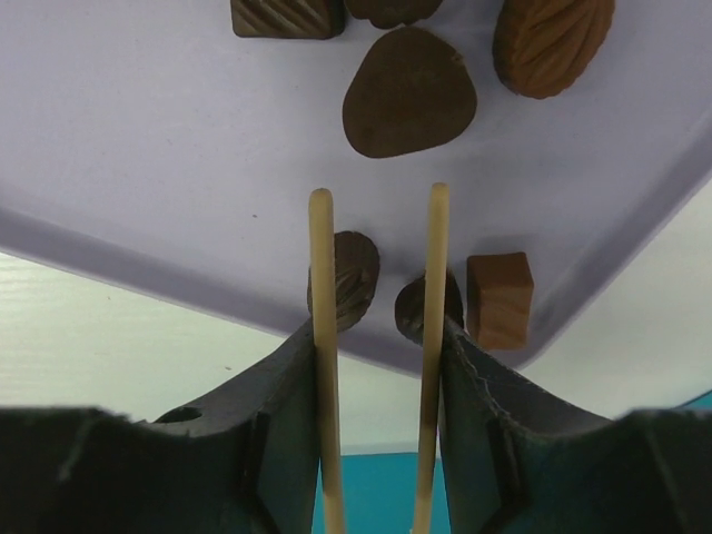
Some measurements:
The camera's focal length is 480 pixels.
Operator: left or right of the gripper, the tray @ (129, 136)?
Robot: Left.
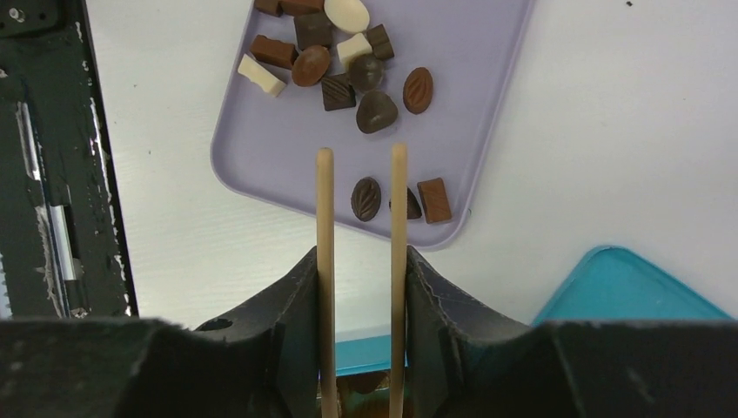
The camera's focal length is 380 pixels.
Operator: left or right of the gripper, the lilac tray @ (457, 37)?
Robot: Right.
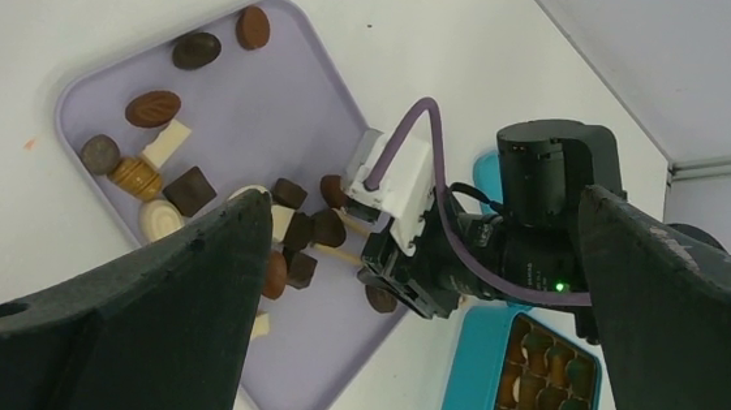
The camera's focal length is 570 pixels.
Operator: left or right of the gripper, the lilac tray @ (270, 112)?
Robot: Left.
